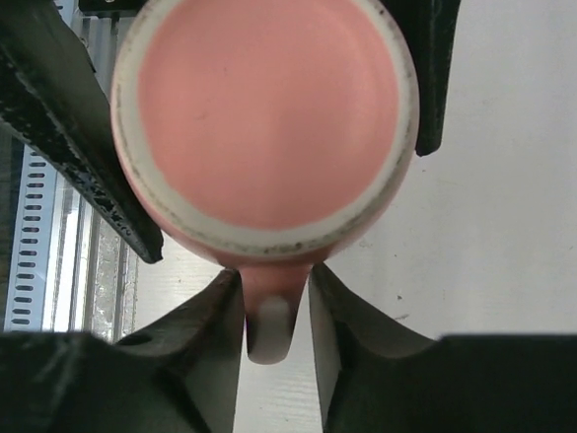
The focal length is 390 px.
Q1. how far away is the surface at column 216, row 235 from the camera in this shot
Measure in cm. Digits only.
A1. 7.3

Q2. how far away is the surface at column 550, row 71 from the camera in this shot
Measure in cm. Digits only.
A2. 33.6

Q3. how far away is the surface at column 356, row 379 from the camera in this shot
Measure in cm. Digits only.
A3. 5.6

Q4. how far away is the surface at column 125, row 308 from the camera in this shot
Measure in cm. Digits only.
A4. 34.3

Q5. how far away is the surface at column 182, row 328 from the camera in this shot
Measure in cm. Digits only.
A5. 8.0

